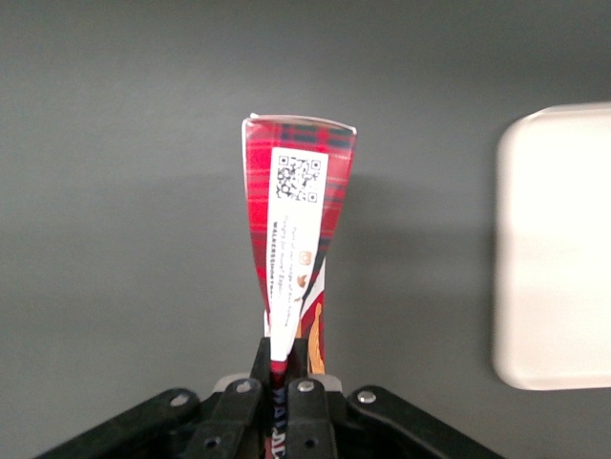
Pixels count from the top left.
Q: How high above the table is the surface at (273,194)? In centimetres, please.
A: 22.2 centimetres
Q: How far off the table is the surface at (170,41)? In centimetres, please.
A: 0.0 centimetres
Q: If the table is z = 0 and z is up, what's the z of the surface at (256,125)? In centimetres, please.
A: 21.7 centimetres
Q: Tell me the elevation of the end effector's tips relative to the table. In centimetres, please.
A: 19.3 centimetres
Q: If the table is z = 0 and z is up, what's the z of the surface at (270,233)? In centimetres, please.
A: 22.3 centimetres
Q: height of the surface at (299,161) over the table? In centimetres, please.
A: 22.1 centimetres
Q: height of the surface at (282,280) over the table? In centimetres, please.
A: 22.5 centimetres
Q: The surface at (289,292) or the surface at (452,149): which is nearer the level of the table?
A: the surface at (452,149)
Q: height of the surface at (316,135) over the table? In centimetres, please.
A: 21.8 centimetres
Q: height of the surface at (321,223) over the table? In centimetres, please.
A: 22.1 centimetres
